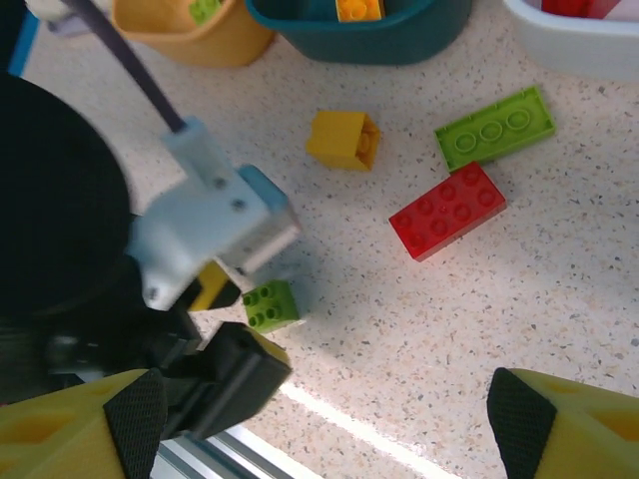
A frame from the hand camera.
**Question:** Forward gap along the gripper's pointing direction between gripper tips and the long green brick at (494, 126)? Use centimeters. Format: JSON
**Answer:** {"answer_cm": 18.2}

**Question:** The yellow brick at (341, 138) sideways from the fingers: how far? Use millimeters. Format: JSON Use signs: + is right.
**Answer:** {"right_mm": 12}

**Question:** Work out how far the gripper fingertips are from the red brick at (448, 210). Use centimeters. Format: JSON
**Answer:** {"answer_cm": 17.2}

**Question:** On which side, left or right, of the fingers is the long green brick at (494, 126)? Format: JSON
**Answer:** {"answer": "right"}

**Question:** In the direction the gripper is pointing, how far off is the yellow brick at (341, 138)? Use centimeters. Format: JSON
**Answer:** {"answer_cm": 20.1}

